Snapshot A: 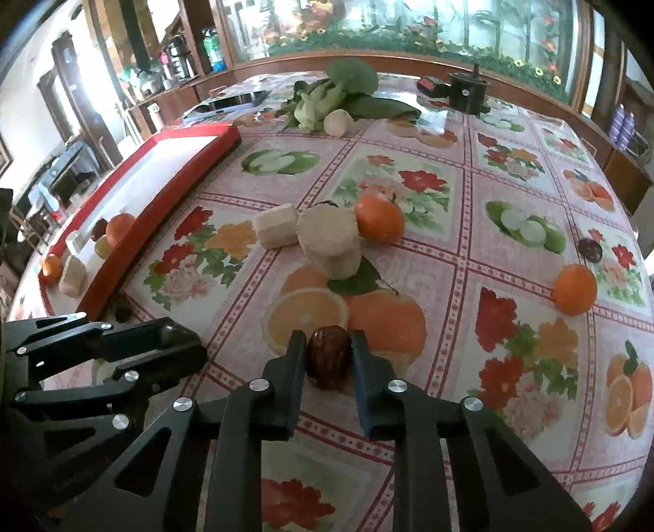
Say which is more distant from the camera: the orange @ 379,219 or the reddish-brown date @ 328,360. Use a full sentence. In this photo, of the orange @ 379,219 and the reddish-brown date @ 328,360, the more distant one is the orange.
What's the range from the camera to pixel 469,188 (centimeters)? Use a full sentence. In this image, the depth of pixel 469,188 is roughly 18.8 cm.
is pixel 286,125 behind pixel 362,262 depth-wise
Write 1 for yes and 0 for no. 1
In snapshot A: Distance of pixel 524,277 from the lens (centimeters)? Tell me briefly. Pixel 524,277 has a depth from the camera of 13.5 cm.
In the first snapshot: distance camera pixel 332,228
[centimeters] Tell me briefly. Pixel 332,228 sits 13.7 cm from the camera.
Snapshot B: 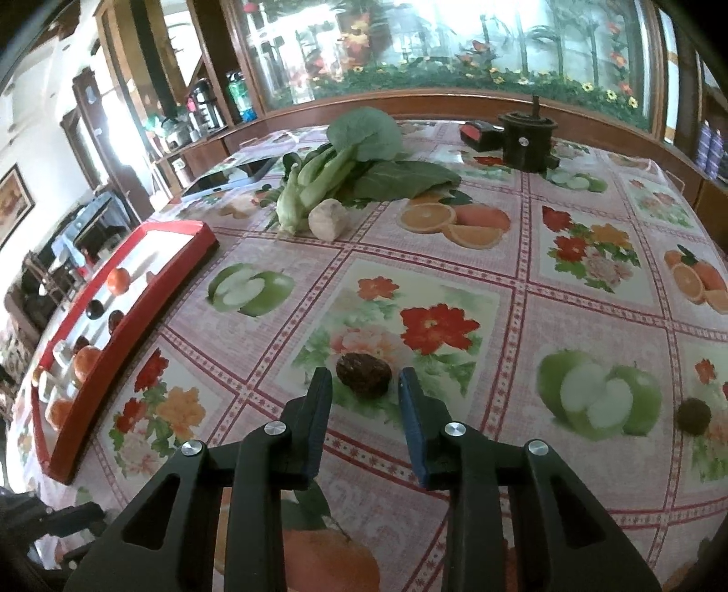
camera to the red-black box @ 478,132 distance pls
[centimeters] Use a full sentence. The z-distance from the camera to the red-black box @ 478,132 is 27.8 cm.
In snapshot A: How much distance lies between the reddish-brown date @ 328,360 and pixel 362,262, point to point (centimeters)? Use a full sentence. The reddish-brown date @ 328,360 and pixel 362,262 sit about 7.0 cm from each other.
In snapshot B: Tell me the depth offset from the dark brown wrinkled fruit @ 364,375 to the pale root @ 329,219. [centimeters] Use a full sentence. The depth of the pale root @ 329,219 exceeds that of the dark brown wrinkled fruit @ 364,375 by 7.6 cm.
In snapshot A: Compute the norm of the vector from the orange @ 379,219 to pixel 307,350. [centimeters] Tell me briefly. Going straight from the orange @ 379,219 to pixel 307,350 covers 8.1 cm.
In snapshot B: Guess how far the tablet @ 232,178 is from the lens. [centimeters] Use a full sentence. From the look of it, the tablet @ 232,178 is 36.8 cm from the camera.
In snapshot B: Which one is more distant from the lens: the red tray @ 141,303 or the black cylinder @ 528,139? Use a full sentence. Measured from the camera, the farther of the red tray @ 141,303 and the black cylinder @ 528,139 is the black cylinder.
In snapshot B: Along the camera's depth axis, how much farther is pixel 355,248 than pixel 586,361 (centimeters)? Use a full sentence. The offset in depth of pixel 355,248 relative to pixel 586,361 is 8.9 cm.
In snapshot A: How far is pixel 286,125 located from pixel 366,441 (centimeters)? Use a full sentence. Measured in 3D, the distance from pixel 286,125 to pixel 366,441 is 33.5 cm.
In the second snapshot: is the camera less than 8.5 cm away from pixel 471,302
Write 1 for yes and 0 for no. 0
